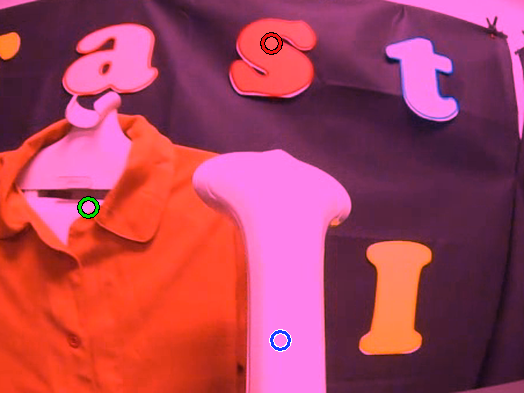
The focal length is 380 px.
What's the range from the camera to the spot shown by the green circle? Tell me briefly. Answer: About 0.395 m.
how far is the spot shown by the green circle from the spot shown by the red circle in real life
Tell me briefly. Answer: Estimated: 0.682 m.
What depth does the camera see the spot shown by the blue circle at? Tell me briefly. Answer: Around 0.112 m.
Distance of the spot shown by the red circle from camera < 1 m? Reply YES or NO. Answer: YES
